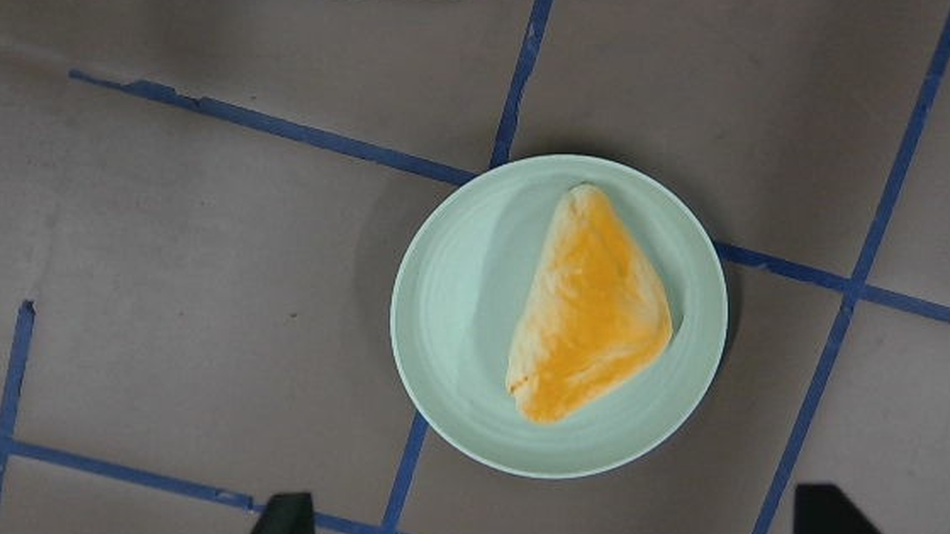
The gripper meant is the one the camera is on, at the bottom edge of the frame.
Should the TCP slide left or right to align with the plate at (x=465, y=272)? Left
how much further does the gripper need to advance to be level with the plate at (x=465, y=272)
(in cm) Around 31.4 centimetres
